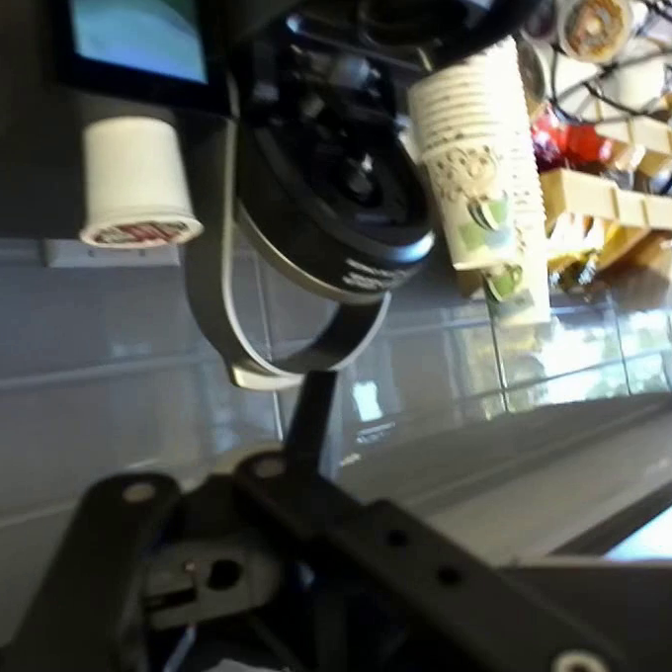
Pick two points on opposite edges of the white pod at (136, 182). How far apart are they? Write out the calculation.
Actual span ≈ 4.2 cm
Edge pixels: (84, 182), (187, 182)
Span in the image = 187 − 84 = 103 px
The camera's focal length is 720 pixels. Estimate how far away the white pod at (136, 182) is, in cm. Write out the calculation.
Depth = focal length × actual span ÷ span in the image = 720 × 4.2 ÷ 103 = 29.4 cm
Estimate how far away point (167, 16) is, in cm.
29.2
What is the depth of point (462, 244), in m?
0.68
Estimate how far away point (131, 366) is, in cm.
62.7
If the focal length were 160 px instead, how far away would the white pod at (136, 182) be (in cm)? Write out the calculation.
Depth = focal length × actual span ÷ span in the image = 160 × 4.2 ÷ 103 = 6.5 cm
